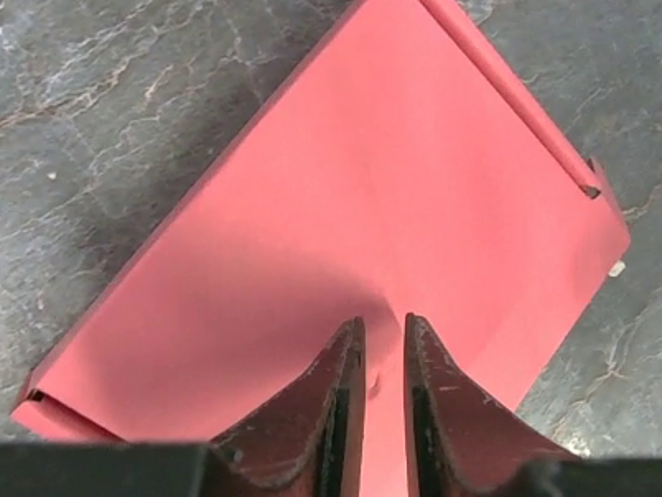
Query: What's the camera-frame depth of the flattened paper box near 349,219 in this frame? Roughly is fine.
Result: Looks like 15 cm.
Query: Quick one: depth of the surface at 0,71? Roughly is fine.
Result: I'd estimate 14 cm.
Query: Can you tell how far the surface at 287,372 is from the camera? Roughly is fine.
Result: 15 cm, roughly.
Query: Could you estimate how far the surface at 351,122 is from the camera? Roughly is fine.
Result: It's about 15 cm away.
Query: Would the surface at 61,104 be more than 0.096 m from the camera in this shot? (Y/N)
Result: Y
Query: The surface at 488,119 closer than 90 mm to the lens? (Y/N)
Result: N
